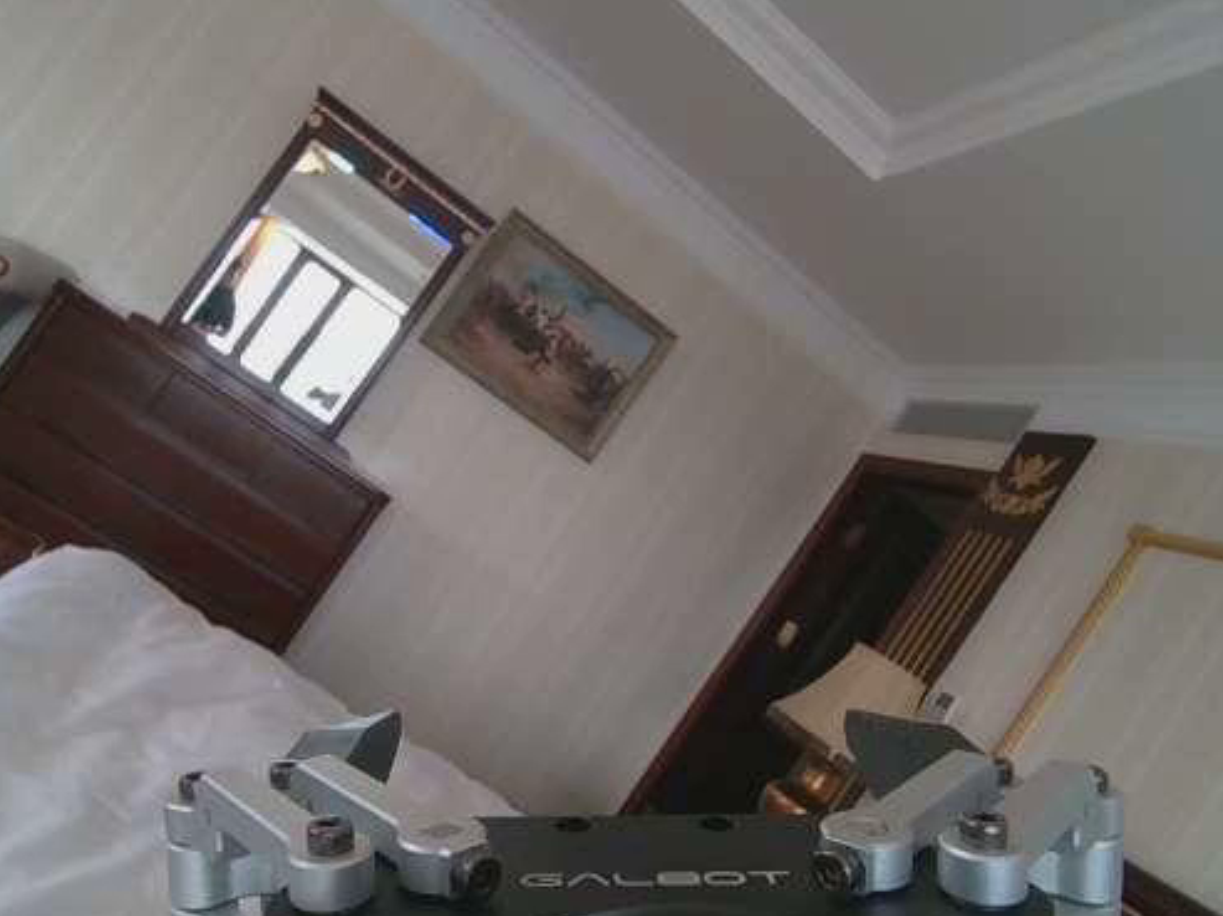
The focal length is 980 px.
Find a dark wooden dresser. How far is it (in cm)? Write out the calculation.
Pixel: (112, 443)
Edge pixels: (3, 371), (324, 587)
Size in the image = sqrt((324 - 3)^2 + (587 - 371)^2) = 387 px
True size ≈ 110.9 cm
Depth = focal length * true size / size in the image = 980 * 110.9 / 387 = 280.8 cm
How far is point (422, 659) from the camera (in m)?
3.679
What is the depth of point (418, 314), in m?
3.481
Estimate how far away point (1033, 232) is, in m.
2.631
